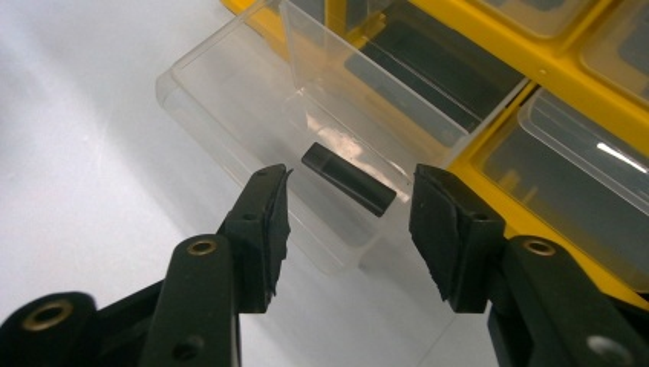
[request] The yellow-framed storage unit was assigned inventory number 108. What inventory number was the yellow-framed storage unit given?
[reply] 108
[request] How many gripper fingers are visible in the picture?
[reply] Two
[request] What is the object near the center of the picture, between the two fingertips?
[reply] A small black rectangular block
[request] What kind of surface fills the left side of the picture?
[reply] A smooth, pale grey-white surface
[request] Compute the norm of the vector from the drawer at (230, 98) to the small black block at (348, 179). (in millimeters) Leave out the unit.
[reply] 123
